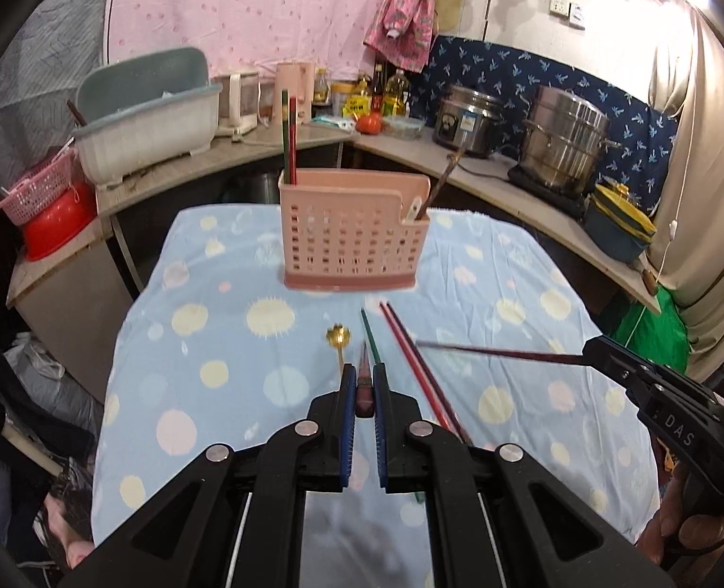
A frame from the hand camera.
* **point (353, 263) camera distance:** 37.3 cm.
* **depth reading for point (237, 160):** 60.9 cm.
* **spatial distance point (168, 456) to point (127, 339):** 17.4 cm.
